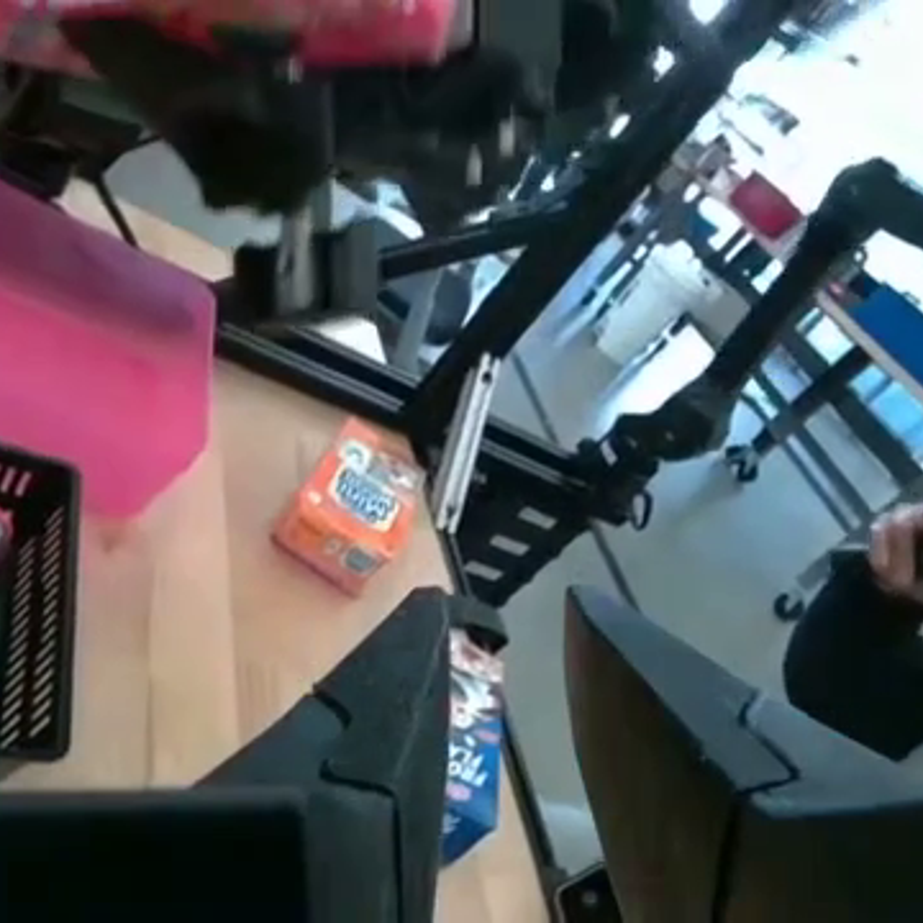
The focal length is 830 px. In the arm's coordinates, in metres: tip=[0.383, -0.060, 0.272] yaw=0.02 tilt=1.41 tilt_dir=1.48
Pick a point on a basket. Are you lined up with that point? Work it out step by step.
Basket: pixel (39, 596)
Where the gripper would land if it went straight down: below the image
Offset right in the image ≈ -0.057 m
Offset up in the image ≈ 0.190 m
Image right, in the arm's axes = (cos(yaw), sin(yaw)) = (cos(0.02), sin(0.02)) = (1.000, 0.020)
Image up, in the arm's axes = (-sin(yaw), cos(yaw)) = (-0.020, 1.000)
Move = offset right × image right + offset up × image up = -0.057 × (1.000, 0.020) + 0.190 × (-0.020, 1.000) = (-0.061, 0.189) m
New position = tip + move = (0.383, -0.060) + (-0.061, 0.189) = (0.322, 0.129) m
Length of the move = √((-0.061)² + 0.189²) = 0.199 m
Lined up (within 0.02 m)? 0.199 ≥ 0.02, so no
